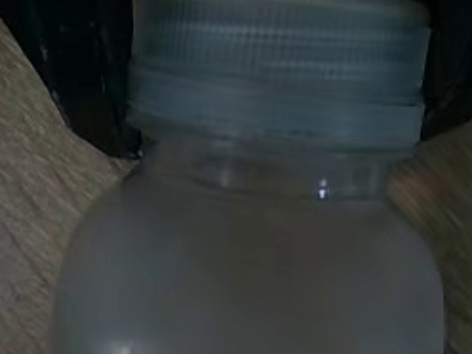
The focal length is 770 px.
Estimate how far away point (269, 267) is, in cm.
9.0
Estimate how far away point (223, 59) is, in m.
0.084
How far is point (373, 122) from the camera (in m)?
0.086
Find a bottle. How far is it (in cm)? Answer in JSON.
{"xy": [248, 322], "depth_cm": 8.9}
